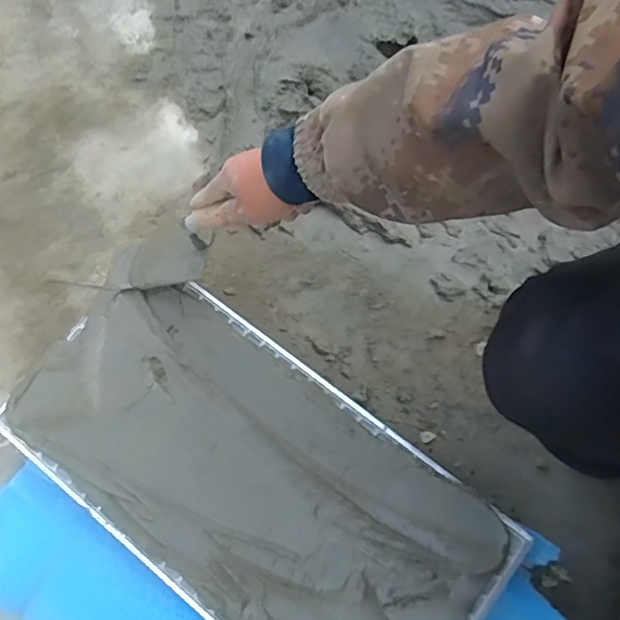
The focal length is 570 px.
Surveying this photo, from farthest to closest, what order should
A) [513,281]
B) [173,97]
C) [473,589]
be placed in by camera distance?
1. [173,97]
2. [513,281]
3. [473,589]

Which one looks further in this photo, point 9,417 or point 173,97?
point 173,97

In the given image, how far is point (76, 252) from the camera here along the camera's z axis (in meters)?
0.860

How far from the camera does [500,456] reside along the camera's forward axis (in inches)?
30.14

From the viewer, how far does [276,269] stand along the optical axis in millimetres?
865

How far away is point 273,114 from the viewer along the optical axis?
0.876 meters

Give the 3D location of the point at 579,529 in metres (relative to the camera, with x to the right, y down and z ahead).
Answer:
(0.344, 0.283, 0.743)

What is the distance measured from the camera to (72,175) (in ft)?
2.932

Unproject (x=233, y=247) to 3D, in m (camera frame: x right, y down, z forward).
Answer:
(-0.116, -0.091, 0.854)

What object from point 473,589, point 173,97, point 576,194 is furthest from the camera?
point 173,97

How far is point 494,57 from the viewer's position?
14.02 inches

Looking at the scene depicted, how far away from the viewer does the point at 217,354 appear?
697 mm

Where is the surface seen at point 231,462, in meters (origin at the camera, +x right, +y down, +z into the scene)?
(-0.094, 0.181, 0.658)

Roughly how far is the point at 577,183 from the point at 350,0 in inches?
28.16

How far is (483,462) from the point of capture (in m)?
0.766

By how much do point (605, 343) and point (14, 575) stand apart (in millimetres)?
645

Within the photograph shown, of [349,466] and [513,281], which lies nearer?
[349,466]

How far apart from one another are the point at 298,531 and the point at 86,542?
25.7cm

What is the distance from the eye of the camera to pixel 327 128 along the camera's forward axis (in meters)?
0.441

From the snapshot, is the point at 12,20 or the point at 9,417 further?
the point at 12,20

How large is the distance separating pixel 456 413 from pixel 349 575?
27.0 cm

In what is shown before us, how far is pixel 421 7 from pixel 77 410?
2.506 ft

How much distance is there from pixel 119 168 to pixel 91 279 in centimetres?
19.0
